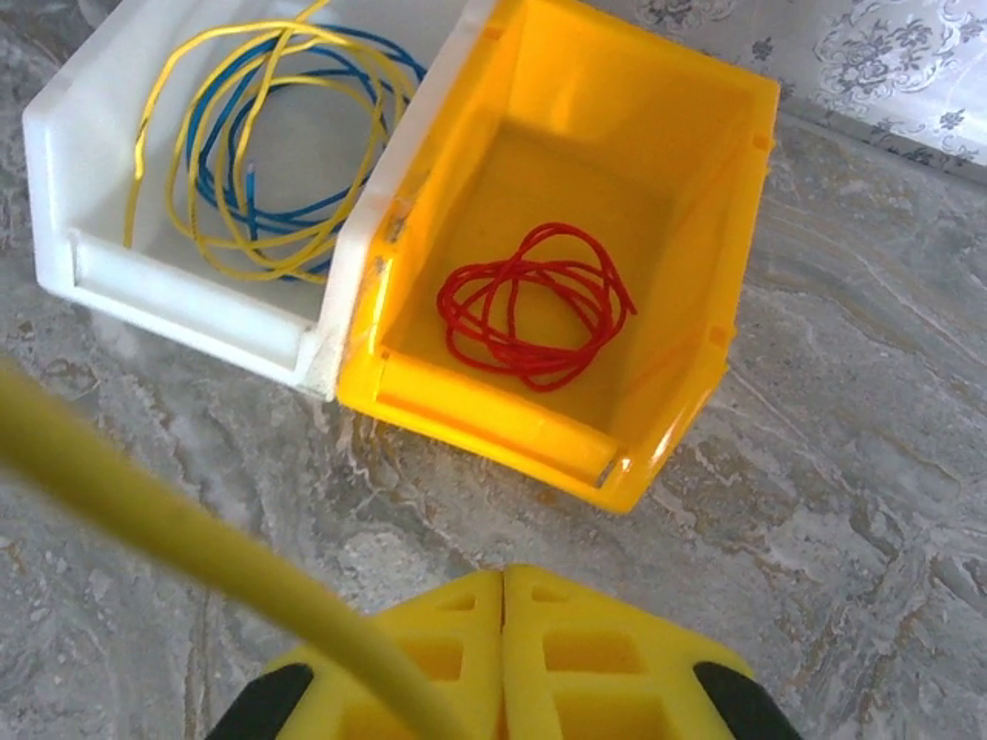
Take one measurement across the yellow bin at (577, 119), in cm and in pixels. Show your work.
True size ≈ 18.3 cm
Edges: (483, 455), (651, 34)
Size in pixels = √((651 - 483)² + (455 - 34)²) = 453 px
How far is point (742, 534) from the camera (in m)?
0.259
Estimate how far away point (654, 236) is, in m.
0.302
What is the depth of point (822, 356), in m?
0.294
